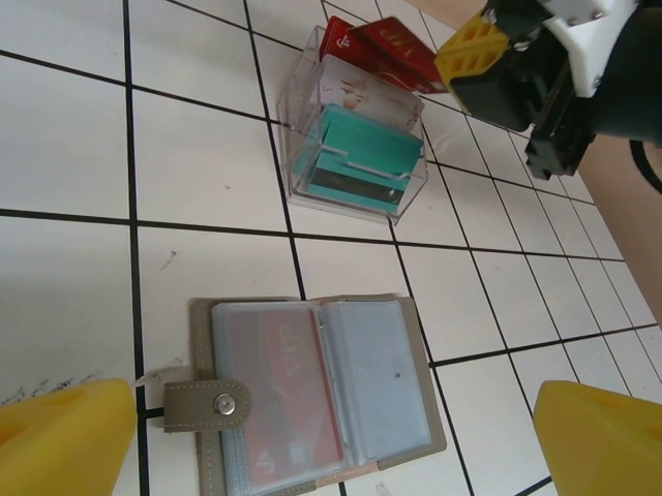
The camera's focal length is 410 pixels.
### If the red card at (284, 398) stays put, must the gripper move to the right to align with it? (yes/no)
No

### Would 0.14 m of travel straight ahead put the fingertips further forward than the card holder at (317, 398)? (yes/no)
Yes

